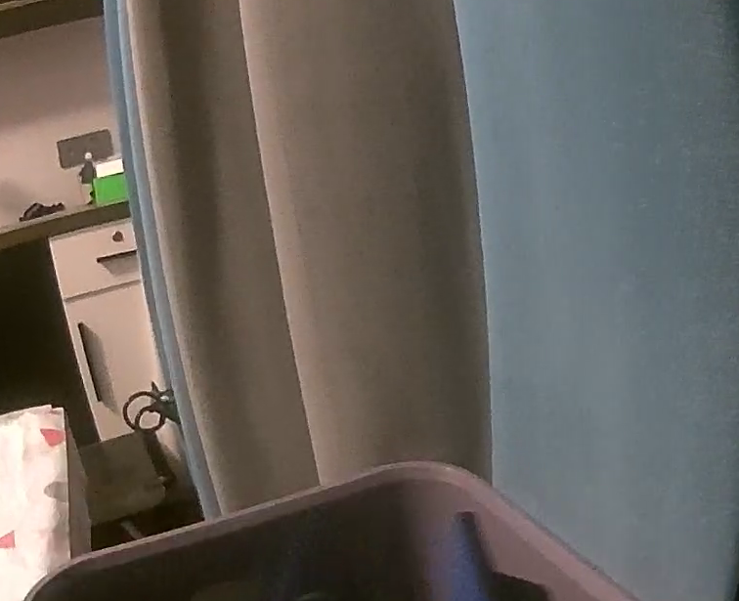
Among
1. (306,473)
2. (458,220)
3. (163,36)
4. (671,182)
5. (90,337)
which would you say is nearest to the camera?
(671,182)

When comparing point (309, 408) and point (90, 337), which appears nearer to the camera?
point (309, 408)

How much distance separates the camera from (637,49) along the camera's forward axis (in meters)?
0.145

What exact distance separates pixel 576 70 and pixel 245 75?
9.21 inches

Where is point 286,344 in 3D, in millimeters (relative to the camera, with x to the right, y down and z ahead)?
(-53, 28, 386)

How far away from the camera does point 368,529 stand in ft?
0.982

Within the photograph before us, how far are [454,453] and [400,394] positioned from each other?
45 mm

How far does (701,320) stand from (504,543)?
155 mm

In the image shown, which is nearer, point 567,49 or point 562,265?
point 567,49

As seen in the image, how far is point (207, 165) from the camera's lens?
36.5 cm

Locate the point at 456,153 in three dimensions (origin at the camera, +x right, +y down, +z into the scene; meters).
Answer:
(0.039, -0.067, 0.267)

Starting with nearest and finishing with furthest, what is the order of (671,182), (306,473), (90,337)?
(671,182) → (306,473) → (90,337)

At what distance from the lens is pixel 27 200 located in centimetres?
166.4

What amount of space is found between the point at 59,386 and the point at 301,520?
4.207 ft

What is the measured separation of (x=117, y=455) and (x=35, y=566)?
103.2 centimetres

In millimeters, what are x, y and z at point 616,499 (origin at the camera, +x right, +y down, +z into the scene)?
(91, 71, 199)

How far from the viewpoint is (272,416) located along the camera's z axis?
401 millimetres

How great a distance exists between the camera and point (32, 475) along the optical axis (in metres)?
0.416

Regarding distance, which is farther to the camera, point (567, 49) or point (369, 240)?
point (369, 240)

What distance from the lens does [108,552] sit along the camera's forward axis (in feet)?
0.820

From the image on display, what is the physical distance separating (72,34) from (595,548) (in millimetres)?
1978

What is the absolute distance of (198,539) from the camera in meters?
0.265

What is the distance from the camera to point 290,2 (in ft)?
0.852
